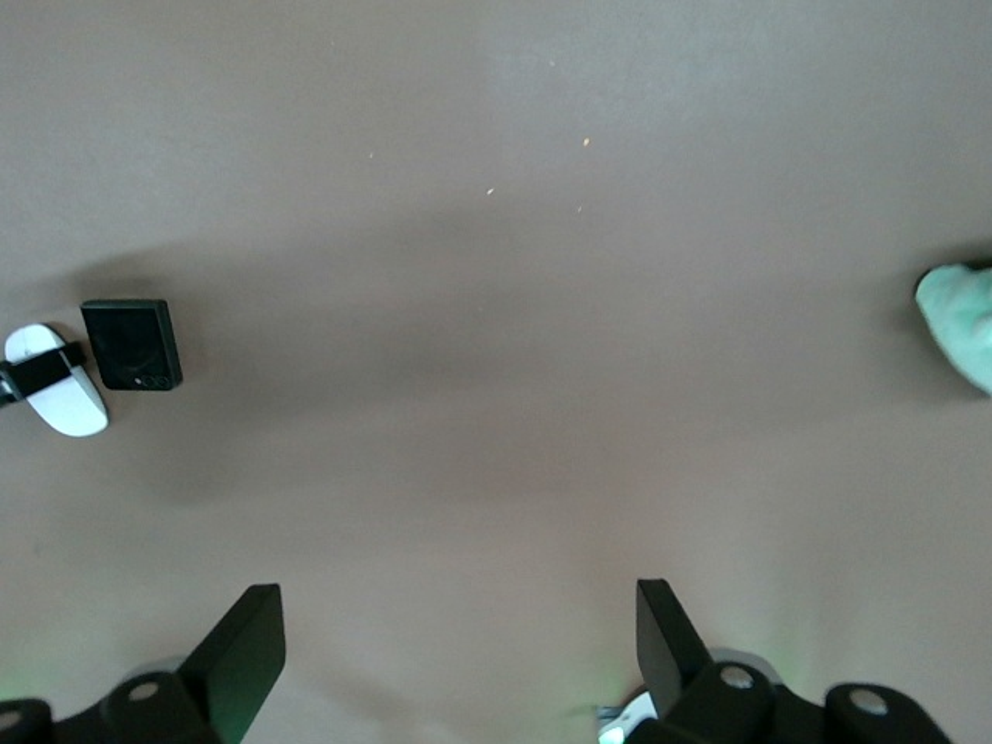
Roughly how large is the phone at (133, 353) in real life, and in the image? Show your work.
True size: about 8.5 cm
Edge pixels: (123, 300), (141, 390)
Size in the image = sqrt((141 - 123)^2 + (390 - 300)^2) = 92 px
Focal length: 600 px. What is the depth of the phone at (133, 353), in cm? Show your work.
Distance = focal length * true size / size in the image = 600 * 8.5 / 92 = 55.4 cm
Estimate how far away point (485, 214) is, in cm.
48.3
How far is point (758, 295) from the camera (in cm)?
48.9
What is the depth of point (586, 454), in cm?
55.7
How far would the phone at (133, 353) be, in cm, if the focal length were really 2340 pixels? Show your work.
Distance = focal length * true size / size in the image = 2340 * 8.5 / 92 = 216.2 cm
